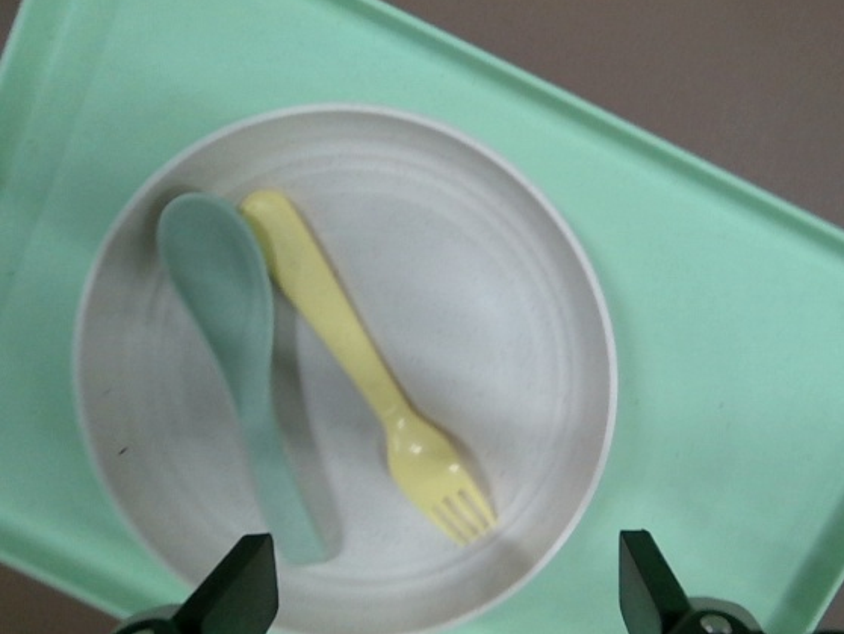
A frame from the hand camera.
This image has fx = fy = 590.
Q: Turn the photo upside down with a half-turn. Is the grey-green spoon @ x=244, y=365 then to the right or left of the fork @ x=371, y=374?
A: right
Q: Should the gripper head right in the camera's view if it wants to get sideways closer to the grey-green spoon @ x=244, y=365?
A: no
